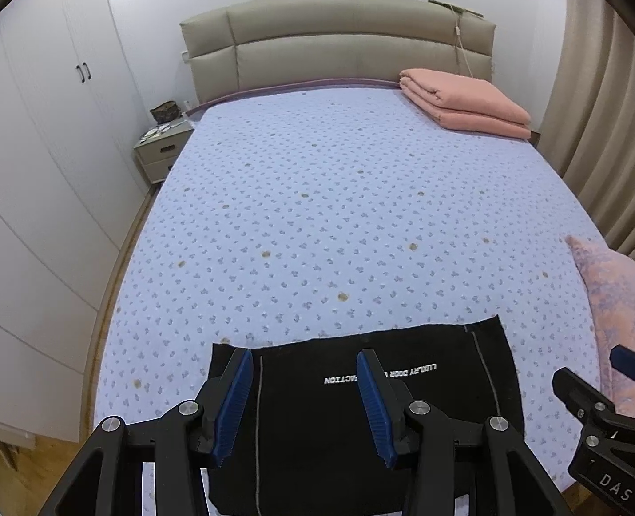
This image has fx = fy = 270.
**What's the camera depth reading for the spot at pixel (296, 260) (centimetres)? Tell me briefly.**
Seen from the camera, the spot at pixel (296, 260) lies at a depth of 60.0 cm.

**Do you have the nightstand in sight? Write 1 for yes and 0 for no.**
1

